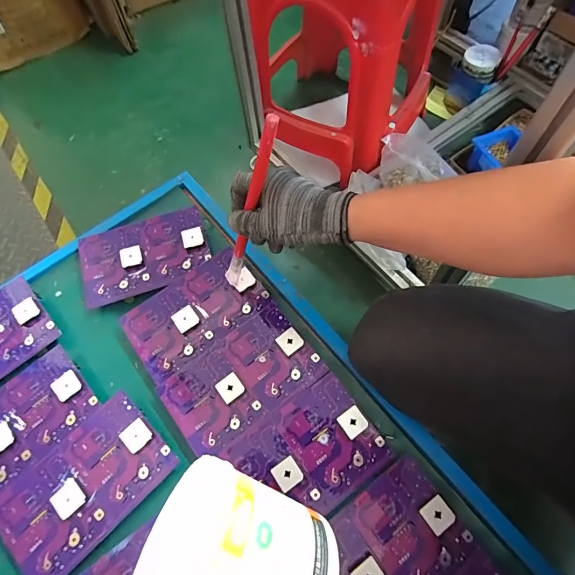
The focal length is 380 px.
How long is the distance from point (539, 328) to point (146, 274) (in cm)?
52.1

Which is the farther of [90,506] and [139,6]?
[139,6]

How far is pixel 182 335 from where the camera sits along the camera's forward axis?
0.541 m

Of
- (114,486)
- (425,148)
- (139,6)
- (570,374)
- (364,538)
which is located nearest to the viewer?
(570,374)

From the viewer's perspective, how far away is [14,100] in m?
1.195

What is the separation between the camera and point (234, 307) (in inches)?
21.92

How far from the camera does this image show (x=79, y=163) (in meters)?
1.042

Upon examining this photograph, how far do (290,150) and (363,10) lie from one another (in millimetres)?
330

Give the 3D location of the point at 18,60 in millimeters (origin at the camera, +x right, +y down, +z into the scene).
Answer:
(-887, -747, 1247)

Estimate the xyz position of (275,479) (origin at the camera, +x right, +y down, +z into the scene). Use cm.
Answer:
(-1.4, 22.5, 44.3)

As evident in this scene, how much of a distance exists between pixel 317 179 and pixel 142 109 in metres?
0.584

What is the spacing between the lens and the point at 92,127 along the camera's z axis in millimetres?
1095

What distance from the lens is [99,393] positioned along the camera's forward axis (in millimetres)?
533

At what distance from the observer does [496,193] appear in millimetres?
318

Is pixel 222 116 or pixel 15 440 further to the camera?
pixel 222 116

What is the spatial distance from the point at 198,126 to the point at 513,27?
87.2 centimetres

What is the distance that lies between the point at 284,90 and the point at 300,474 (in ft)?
3.528

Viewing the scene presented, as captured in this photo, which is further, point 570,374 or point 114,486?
point 114,486

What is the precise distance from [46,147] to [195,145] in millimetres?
432

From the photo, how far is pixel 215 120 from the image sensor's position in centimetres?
105.6

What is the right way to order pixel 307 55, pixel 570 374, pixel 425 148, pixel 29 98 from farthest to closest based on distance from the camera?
pixel 29 98 > pixel 307 55 > pixel 425 148 > pixel 570 374

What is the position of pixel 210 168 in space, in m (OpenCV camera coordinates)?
(-0.205, -0.315, 1.004)

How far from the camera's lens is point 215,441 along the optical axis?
47.8 centimetres
